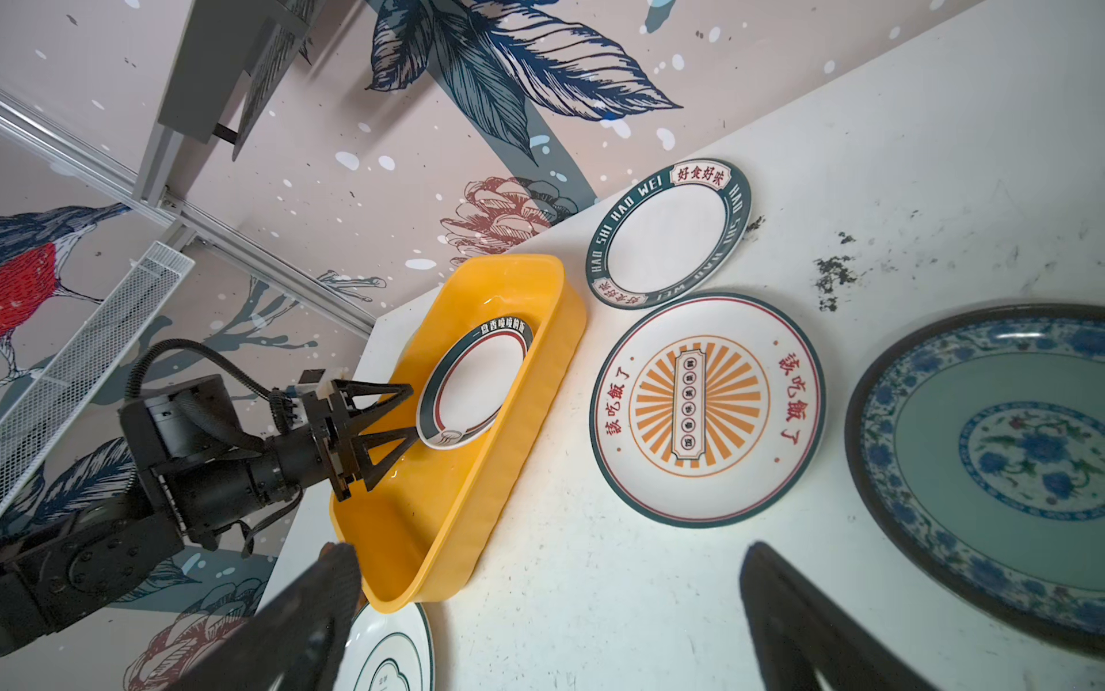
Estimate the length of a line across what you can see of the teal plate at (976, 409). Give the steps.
Actual size: about 14.3 cm
Edges: (975, 311), (975, 604)
Size in the image = 604 - 311 = 293 px
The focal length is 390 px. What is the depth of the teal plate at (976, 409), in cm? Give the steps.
Depth = focal length * actual size / size in the image = 390 * 14.3 / 293 = 19.0 cm
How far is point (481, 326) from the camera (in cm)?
53.1
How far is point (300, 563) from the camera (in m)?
0.594
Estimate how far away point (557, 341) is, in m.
0.391
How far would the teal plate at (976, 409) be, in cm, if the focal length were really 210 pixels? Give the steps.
Depth = focal length * actual size / size in the image = 210 * 14.3 / 293 = 10.2 cm
